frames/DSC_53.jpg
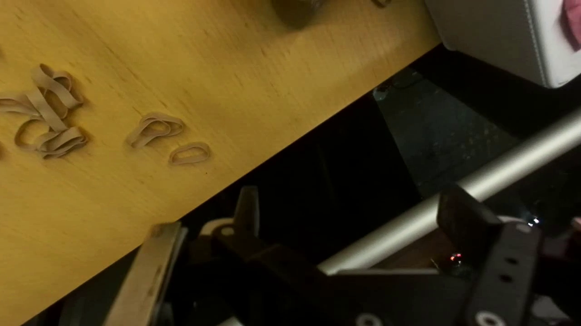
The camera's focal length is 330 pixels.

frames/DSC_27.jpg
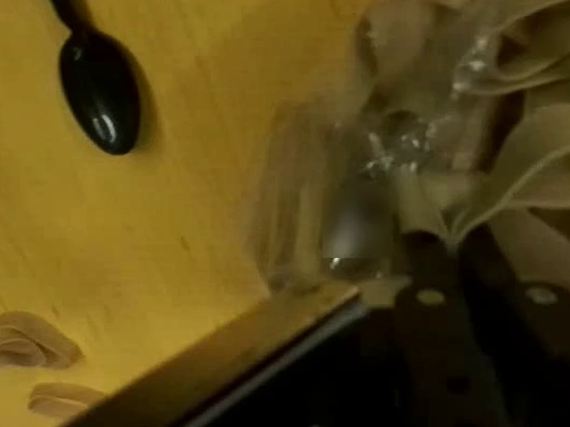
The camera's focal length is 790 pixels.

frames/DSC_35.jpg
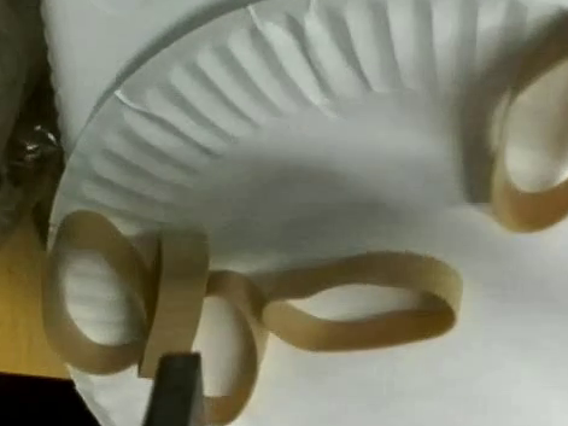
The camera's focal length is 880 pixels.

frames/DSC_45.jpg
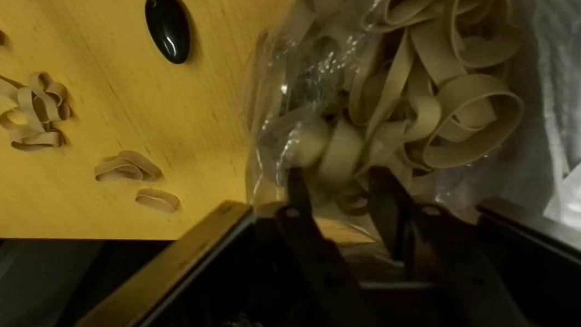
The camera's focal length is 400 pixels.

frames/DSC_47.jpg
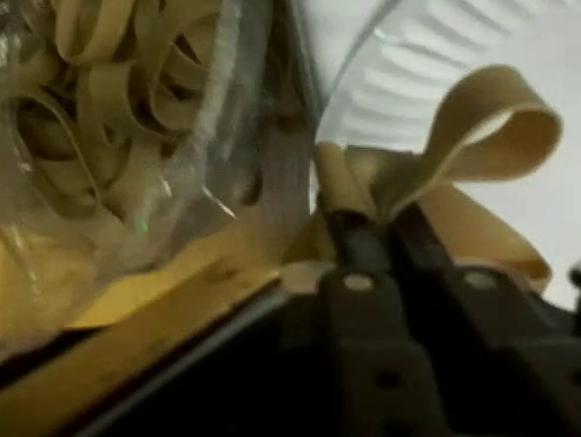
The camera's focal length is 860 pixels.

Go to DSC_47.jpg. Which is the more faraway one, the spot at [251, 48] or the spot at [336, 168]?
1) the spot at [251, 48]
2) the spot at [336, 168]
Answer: 1) the spot at [251, 48]
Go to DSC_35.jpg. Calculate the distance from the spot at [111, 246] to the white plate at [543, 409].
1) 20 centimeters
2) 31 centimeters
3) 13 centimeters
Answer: 3) 13 centimeters
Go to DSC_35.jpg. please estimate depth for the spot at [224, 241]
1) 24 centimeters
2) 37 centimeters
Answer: 1) 24 centimeters
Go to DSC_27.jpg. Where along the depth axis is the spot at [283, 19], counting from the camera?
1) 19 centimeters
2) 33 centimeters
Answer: 2) 33 centimeters
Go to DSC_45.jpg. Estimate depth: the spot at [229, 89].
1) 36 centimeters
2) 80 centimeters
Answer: 1) 36 centimeters
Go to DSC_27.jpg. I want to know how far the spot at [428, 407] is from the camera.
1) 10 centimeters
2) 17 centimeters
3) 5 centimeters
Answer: 1) 10 centimeters
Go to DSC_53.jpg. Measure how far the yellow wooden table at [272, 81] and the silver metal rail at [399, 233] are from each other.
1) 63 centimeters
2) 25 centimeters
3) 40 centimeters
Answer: 2) 25 centimeters
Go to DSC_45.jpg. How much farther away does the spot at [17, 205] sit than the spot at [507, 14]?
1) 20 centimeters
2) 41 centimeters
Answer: 2) 41 centimeters
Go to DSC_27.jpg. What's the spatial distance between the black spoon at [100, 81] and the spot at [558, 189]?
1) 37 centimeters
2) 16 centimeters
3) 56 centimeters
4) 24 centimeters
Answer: 4) 24 centimeters
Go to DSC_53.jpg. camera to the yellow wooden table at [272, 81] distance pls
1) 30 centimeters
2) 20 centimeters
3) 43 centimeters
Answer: 3) 43 centimeters
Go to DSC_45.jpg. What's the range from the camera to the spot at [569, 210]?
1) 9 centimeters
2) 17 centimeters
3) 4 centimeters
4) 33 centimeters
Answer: 2) 17 centimeters
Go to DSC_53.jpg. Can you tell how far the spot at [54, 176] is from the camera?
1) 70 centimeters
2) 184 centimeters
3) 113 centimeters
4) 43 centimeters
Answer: 4) 43 centimeters
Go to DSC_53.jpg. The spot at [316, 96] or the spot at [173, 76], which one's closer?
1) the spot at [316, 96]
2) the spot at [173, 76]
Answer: 2) the spot at [173, 76]
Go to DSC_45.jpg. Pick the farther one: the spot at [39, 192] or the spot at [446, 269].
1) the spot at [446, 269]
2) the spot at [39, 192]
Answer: 2) the spot at [39, 192]
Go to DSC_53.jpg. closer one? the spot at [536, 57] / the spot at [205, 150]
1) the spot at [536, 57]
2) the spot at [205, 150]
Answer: 1) the spot at [536, 57]
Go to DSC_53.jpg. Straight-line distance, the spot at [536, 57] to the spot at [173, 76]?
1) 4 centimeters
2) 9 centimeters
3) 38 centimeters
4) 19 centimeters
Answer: 3) 38 centimeters
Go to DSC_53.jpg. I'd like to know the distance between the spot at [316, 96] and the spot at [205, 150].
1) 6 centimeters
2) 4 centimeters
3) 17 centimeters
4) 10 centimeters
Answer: 3) 17 centimeters
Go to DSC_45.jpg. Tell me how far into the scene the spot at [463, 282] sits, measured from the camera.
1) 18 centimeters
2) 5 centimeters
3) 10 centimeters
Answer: 3) 10 centimeters
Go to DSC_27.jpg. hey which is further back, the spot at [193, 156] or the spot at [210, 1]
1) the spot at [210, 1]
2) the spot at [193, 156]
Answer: 2) the spot at [193, 156]
